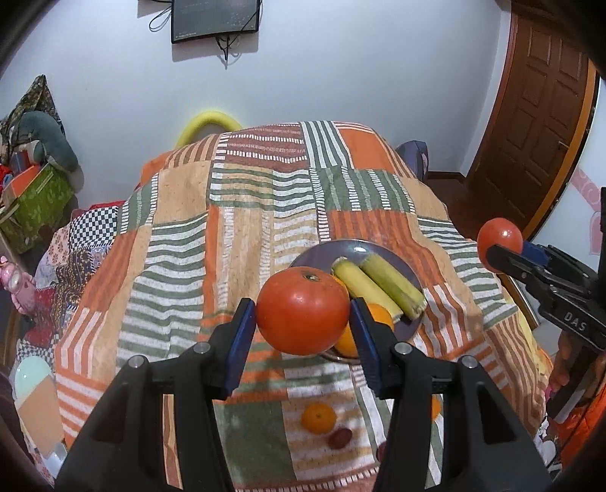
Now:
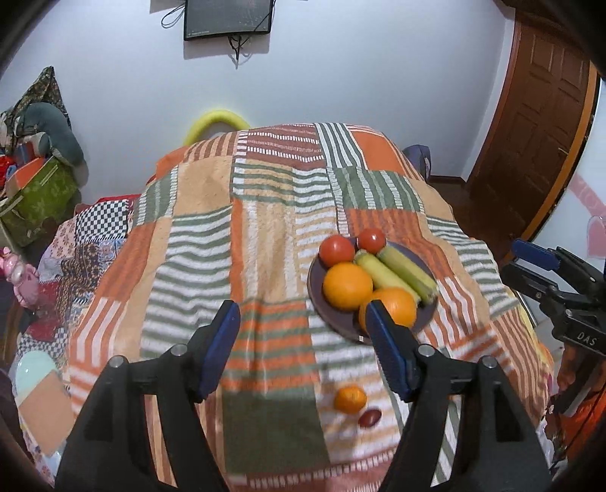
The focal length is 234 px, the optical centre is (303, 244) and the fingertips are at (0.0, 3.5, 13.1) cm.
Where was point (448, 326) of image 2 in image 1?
[434, 340]
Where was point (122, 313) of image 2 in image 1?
[101, 323]
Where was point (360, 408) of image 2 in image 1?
[328, 429]
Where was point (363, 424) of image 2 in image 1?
[332, 444]
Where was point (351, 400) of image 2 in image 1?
[319, 420]
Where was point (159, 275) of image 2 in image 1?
[137, 285]
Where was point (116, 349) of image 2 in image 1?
[95, 358]
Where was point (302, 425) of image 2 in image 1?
[269, 441]
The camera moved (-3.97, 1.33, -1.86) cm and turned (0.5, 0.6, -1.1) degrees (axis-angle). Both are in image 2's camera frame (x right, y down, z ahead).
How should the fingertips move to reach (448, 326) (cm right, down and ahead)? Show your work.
Same point in image 1: (434, 340)
Lens distortion: too large to triangulate
Depth by eye ≈ 27.0 cm
Right of the camera ≈ 20.6 cm
Down from the camera ≈ 11.7 cm
Offset = (right, down, depth) − fingertips = (20.6, 11.7, 27.0) − (0.0, 3.5, 13.1) = (20.6, 8.2, 13.9) cm
Between the fingers? no
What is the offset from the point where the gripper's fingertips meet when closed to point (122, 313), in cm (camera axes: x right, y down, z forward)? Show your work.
Same point in image 1: (101, 323)
Lens distortion: too large to triangulate
Depth by eye ≈ 22.2 cm
Right of the camera ≈ -23.3 cm
Down from the camera ≈ 8.8 cm
Offset = (right, down, depth) − fingertips = (-23.3, 8.8, 22.2) − (0.0, 3.5, 13.1) = (-23.3, 5.3, 9.1) cm
Between the fingers? no
